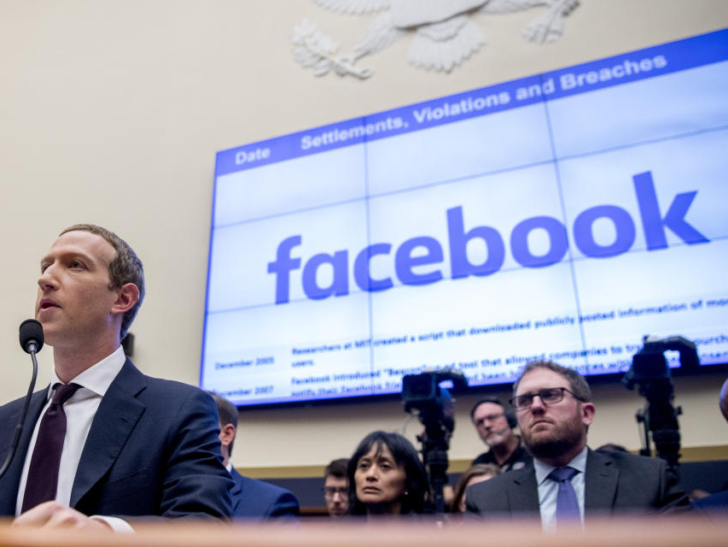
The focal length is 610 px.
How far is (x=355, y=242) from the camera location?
10.1 feet

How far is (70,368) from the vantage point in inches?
45.4

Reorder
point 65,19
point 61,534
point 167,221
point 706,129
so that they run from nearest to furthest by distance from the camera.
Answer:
1. point 61,534
2. point 706,129
3. point 167,221
4. point 65,19

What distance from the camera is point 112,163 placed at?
4.04m

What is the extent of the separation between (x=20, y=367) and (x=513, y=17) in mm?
3488

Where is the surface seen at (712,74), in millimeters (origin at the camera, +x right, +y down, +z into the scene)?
(1502, -856, 2640)

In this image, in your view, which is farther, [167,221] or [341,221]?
[167,221]

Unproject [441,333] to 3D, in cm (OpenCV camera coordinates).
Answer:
(35, 27, 277)

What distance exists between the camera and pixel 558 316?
2592 mm

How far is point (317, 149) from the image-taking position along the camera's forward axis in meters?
3.38

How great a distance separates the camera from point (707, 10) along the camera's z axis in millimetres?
2898

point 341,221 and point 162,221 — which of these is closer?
point 341,221

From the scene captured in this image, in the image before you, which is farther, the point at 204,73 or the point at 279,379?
the point at 204,73

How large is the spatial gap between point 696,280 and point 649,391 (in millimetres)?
661

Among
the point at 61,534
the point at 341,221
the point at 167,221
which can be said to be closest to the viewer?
the point at 61,534

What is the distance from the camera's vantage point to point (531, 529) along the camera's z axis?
0.92 feet

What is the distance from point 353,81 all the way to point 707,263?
213 centimetres

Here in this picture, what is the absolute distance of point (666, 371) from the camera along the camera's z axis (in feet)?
6.53

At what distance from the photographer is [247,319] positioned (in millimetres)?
3160

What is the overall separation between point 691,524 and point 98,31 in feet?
16.5

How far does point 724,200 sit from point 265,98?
2.57 metres

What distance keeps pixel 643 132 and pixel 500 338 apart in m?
1.10

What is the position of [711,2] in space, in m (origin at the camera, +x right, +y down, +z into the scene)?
(1.65, -1.28, 2.91)
